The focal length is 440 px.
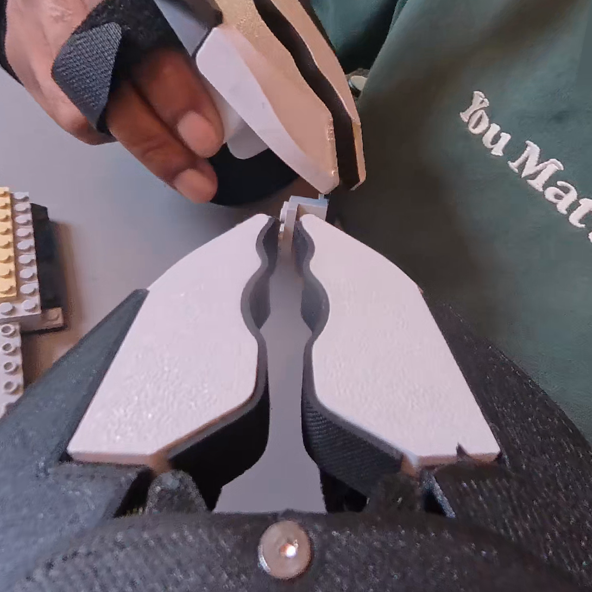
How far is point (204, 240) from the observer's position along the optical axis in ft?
0.842

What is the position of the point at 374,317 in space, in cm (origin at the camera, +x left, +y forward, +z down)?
(-1.6, 9.0, 0.4)

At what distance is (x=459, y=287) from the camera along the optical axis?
0.771 feet

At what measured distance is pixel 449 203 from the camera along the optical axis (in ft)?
0.779

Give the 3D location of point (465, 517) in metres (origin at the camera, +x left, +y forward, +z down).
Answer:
(-0.022, 0.060, 0.028)

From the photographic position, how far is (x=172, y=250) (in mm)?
244

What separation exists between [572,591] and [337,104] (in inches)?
5.35

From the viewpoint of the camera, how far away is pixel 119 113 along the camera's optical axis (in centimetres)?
13.3

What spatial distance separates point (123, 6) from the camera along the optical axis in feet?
0.373

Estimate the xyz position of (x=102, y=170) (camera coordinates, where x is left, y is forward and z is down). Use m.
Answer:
(0.119, 0.259, -0.078)

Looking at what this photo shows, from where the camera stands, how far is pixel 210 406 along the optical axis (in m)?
0.073

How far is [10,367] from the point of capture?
16.7 centimetres

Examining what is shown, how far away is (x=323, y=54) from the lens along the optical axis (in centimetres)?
15.4
